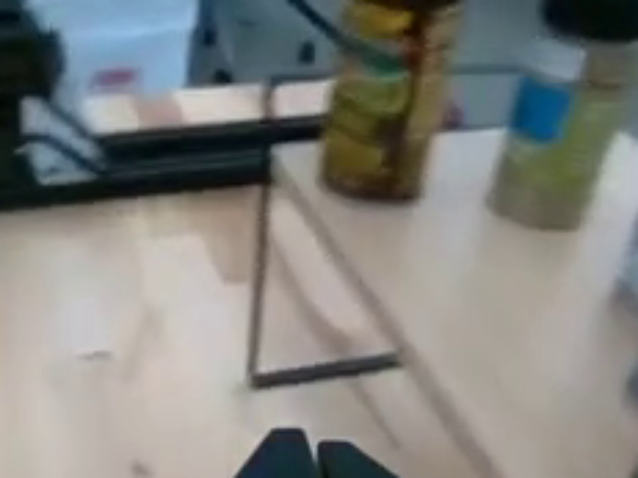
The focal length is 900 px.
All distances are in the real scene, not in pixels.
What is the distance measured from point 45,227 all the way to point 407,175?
12.88 inches

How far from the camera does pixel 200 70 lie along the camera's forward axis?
2760mm

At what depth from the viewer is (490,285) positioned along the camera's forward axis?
0.366 m

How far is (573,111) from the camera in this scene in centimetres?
38.2

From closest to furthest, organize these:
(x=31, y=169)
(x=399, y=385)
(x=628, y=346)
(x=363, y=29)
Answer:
1. (x=628, y=346)
2. (x=363, y=29)
3. (x=399, y=385)
4. (x=31, y=169)

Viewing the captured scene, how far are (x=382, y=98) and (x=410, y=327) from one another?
0.102 meters

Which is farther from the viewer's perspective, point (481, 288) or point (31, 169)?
point (31, 169)

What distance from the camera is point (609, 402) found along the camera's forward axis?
0.313 metres

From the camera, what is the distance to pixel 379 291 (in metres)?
0.354

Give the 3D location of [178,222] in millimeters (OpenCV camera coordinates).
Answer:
(-106, -12, 658)

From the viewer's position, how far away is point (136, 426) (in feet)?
1.564

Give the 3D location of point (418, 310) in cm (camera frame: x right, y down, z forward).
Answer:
(3.7, 2.8, 34.6)

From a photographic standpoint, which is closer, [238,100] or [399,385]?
[399,385]

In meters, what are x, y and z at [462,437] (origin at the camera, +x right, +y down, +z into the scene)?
(0.047, 0.066, 0.298)

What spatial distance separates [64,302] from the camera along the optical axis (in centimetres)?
56.2

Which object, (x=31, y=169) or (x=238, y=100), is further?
(x=238, y=100)

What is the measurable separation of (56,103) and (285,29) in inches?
101.95

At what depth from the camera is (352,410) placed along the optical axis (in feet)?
1.671

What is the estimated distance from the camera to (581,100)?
0.379m

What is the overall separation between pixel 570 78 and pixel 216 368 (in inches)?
10.25

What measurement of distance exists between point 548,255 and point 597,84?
7.2cm

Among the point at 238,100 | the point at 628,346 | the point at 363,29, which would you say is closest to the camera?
the point at 628,346

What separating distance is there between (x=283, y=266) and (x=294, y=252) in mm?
20
